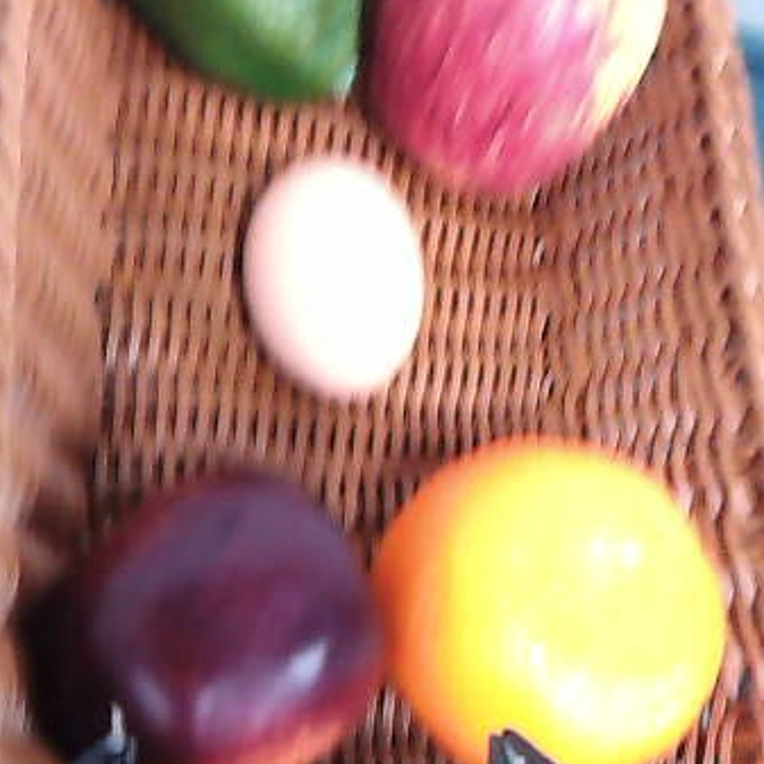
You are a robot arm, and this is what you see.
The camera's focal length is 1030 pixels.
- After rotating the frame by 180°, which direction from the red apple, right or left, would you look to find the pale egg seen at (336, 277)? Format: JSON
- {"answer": "right"}
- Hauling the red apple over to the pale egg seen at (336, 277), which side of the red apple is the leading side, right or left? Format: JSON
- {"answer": "left"}
